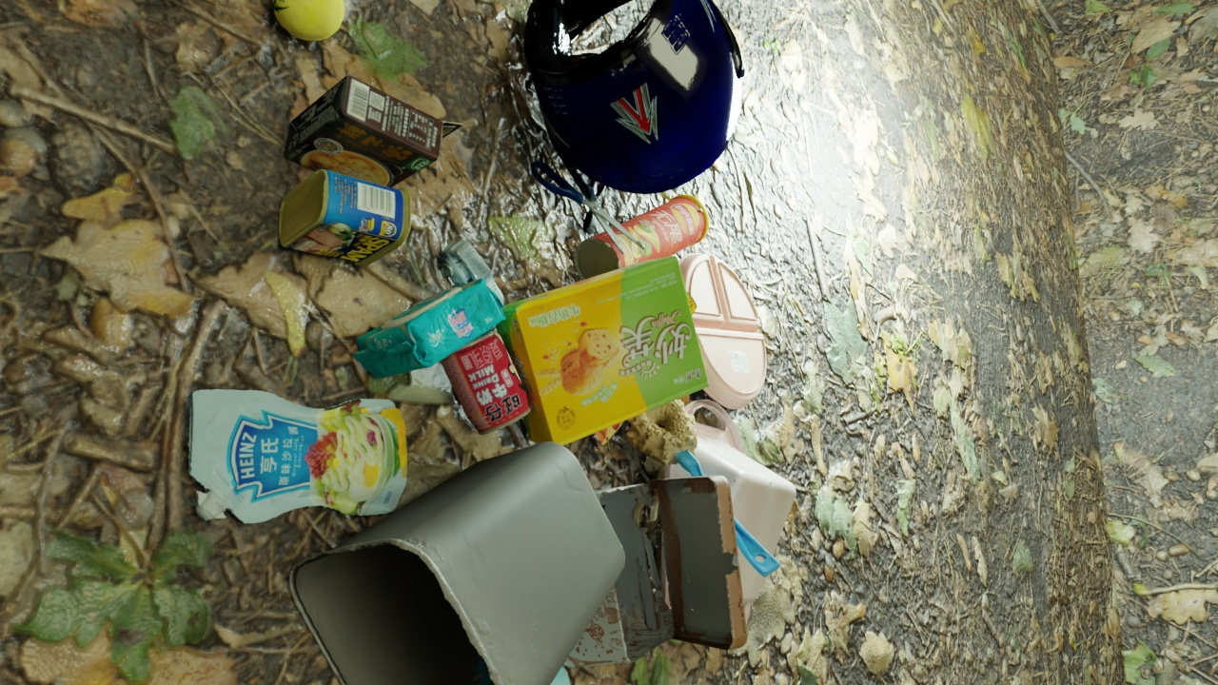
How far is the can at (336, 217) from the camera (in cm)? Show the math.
Edge pixels: (281, 202), (410, 232)
Physical size parallel to the image plane ≈ 12.1 cm
Size in pixels = √((410 - 281)² + (232 - 202)²) = 132 px
Focal length ≈ 870 px
Distance = focal length · physical size / size in pixels = 870 · 12.1 / 132 = 79.8 cm
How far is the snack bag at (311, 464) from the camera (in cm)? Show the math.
Edge pixels: (188, 455), (406, 455)
Physical size parallel to the image plane ≈ 19.0 cm
Size in pixels = 406 - 188 = 218 px
Distance = focal length · physical size / size in pixels = 870 · 19.0 / 218 = 75.8 cm
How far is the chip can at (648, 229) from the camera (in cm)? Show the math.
Edge pixels: (577, 271), (706, 211)
Physical size parallel to the image plane ≈ 18.4 cm
Size in pixels = √((706 - 577)² + (271 - 211)²) = 142 px
Distance = focal length · physical size / size in pixels = 870 · 18.4 / 142 = 112.7 cm
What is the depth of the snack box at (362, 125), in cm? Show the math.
Edge pixels: (304, 110), (429, 165)
Physical size parallel to the image plane ≈ 13.1 cm
Size in pixels = √((429 - 304)² + (165 - 110)²) = 137 px
Distance = focal length · physical size / size in pixels = 870 · 13.1 / 137 = 83.2 cm
